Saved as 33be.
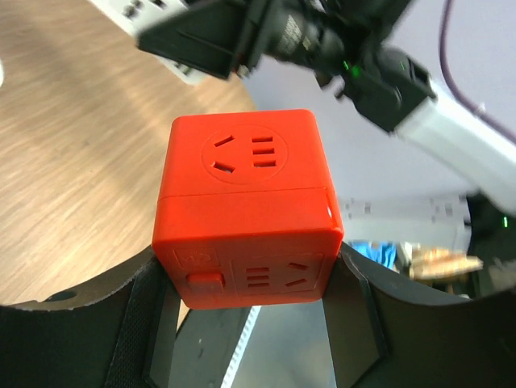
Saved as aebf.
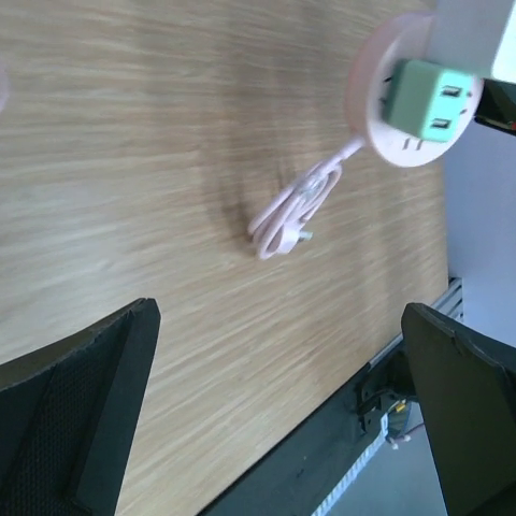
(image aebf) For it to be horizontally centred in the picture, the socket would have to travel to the left.
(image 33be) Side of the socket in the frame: left.
